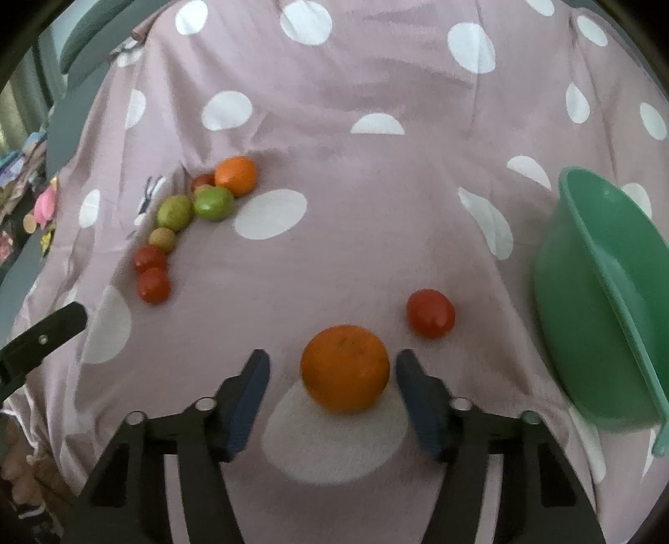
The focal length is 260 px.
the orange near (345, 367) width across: 4 cm
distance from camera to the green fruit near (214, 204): 21 cm
